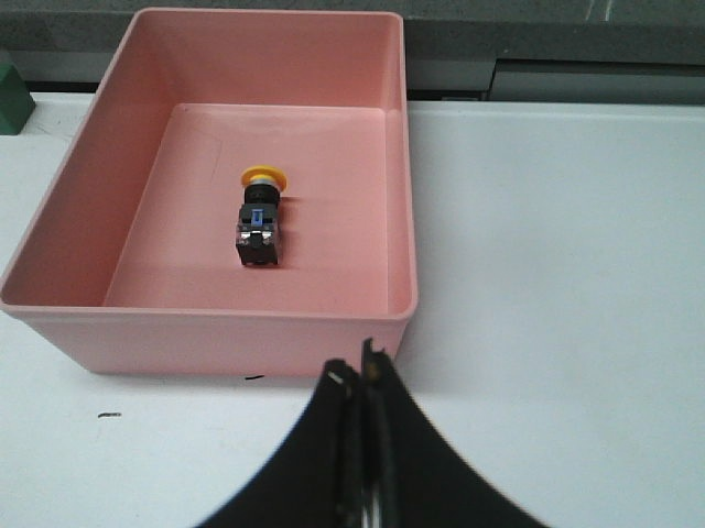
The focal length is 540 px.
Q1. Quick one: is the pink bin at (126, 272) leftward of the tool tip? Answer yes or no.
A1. Yes.

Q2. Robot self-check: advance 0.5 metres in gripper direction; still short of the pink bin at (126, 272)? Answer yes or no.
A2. No.

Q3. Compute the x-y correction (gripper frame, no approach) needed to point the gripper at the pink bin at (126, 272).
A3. Left: 0.182 metres, down: 0.096 metres.

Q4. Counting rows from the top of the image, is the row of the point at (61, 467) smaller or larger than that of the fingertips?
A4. Larger.

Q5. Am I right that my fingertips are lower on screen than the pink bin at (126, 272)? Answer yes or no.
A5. Yes.

